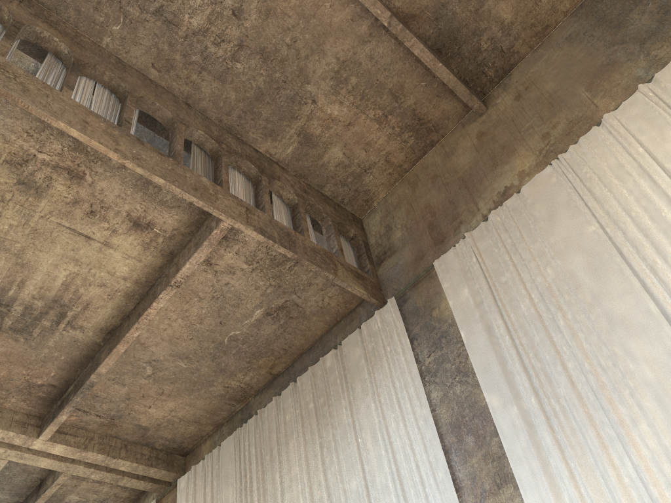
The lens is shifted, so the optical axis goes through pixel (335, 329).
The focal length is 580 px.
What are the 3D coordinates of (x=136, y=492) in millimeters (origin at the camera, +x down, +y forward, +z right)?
(4530, 15947, -5507)

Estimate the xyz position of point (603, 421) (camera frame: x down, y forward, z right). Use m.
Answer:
(1.10, 6.90, 3.21)

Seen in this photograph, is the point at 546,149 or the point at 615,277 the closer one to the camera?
the point at 615,277

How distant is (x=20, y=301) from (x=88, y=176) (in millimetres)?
3085

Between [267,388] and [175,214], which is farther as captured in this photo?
[267,388]

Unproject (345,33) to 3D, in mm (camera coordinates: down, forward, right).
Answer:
(-5101, 9911, 175)

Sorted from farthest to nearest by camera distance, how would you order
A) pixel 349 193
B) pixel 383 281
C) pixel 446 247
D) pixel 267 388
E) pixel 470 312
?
pixel 267 388 → pixel 349 193 → pixel 383 281 → pixel 446 247 → pixel 470 312

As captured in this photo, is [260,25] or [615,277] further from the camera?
[260,25]

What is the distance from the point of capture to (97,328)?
11144 mm

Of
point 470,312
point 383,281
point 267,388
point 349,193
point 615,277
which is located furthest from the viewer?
point 267,388

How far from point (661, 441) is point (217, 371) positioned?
8.82 meters

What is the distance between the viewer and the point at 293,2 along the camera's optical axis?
372 inches

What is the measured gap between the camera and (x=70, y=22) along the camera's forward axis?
918 centimetres

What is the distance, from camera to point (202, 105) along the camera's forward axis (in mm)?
10471

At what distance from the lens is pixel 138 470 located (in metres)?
14.1

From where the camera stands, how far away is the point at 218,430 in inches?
558

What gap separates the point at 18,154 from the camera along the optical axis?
27.5 feet

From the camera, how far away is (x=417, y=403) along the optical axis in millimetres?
9245

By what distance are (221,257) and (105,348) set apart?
3.14 metres

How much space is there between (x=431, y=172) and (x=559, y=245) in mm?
4002

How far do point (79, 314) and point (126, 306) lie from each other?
0.88 meters

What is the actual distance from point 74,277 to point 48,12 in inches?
165

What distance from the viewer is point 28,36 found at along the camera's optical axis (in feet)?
28.1
